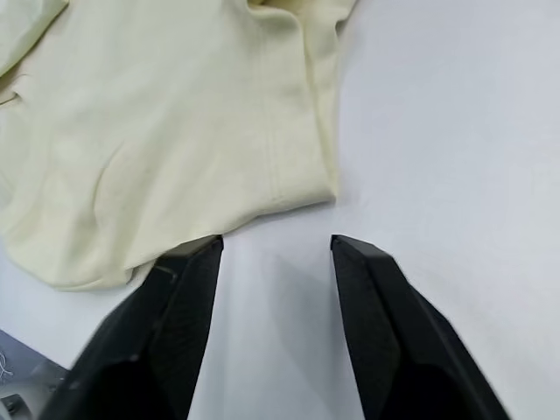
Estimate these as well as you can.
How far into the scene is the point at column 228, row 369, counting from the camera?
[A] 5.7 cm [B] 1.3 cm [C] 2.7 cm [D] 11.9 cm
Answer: [D]
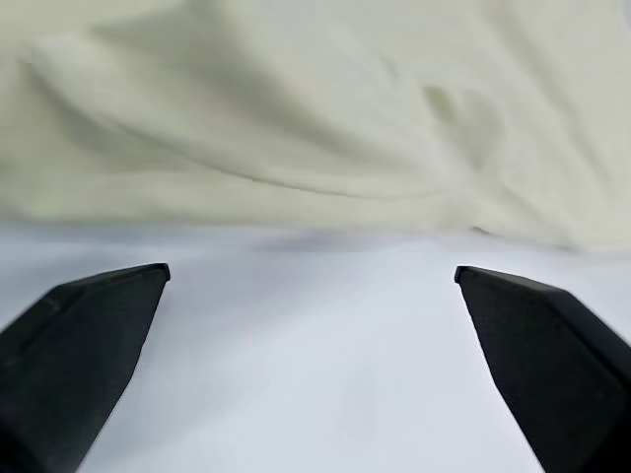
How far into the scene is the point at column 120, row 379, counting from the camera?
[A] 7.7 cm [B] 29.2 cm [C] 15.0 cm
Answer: [A]
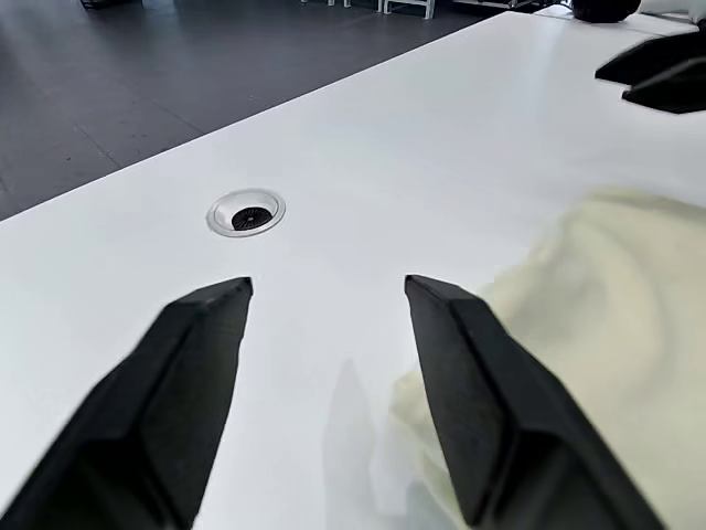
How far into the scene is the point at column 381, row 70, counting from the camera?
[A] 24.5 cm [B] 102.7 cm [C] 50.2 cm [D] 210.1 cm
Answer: [C]
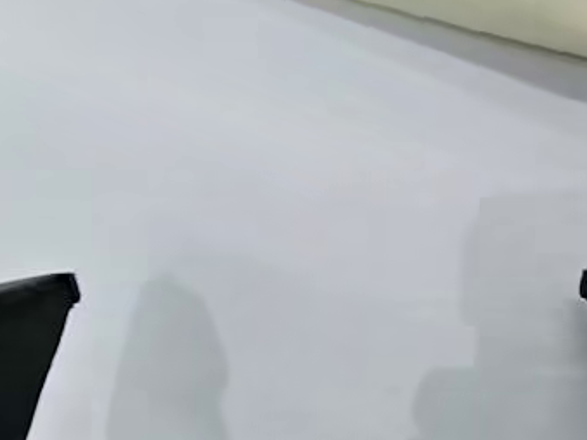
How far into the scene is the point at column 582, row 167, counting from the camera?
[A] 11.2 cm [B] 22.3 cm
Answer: [A]
